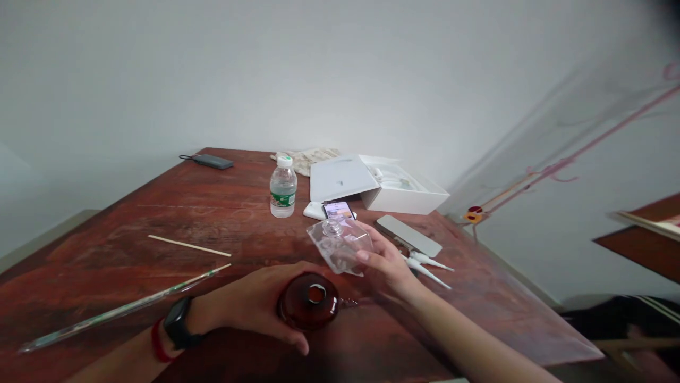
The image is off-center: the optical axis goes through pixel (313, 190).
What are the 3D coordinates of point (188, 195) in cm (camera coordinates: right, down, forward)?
(-37.1, 2.0, 49.1)

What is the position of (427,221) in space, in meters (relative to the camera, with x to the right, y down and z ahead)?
(0.365, 0.133, 0.536)

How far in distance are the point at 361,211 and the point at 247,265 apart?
35.7 cm

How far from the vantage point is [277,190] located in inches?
15.33

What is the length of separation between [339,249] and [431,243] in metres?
0.309

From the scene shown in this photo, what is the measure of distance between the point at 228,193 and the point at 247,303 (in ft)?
1.368

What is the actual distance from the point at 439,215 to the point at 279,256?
22.33 inches

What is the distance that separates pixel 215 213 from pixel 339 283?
0.370m

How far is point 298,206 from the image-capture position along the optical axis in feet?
1.700

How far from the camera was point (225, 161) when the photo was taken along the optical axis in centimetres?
69.3

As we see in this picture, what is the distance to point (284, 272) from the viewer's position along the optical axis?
230 mm

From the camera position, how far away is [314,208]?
1.549 ft

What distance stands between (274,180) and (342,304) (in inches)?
13.39

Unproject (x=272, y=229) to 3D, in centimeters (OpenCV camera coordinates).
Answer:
(-10.6, 13.2, 42.5)

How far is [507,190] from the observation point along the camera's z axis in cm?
97.3

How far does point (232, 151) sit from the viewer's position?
2.687 ft

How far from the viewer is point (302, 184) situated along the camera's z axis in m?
0.628

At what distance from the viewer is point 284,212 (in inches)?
18.15
